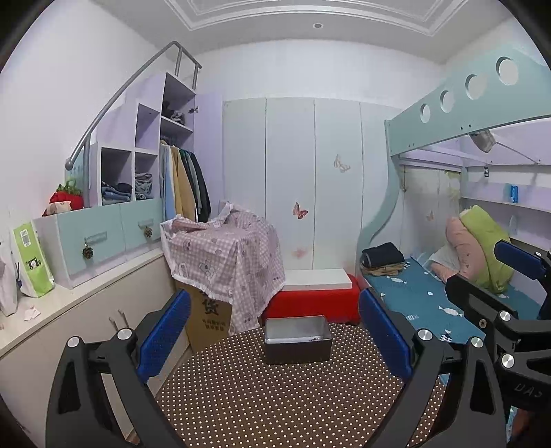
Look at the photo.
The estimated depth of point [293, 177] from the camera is 1.7 m.
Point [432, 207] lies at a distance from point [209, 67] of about 2.5 m.
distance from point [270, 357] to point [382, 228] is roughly 1.6 m
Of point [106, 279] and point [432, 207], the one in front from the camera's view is point [106, 279].
